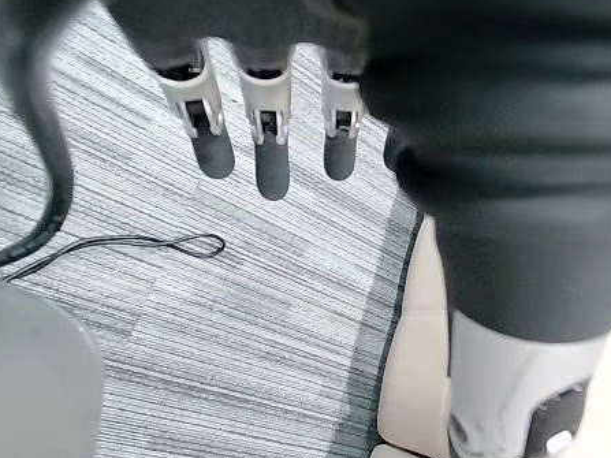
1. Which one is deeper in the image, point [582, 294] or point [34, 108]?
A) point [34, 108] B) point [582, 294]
A
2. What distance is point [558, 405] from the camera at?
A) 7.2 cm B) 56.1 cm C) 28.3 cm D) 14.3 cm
A
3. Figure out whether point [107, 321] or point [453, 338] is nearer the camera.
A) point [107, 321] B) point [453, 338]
B
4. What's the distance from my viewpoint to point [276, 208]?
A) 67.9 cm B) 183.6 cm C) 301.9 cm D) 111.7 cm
A
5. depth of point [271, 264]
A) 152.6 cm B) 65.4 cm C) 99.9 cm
B
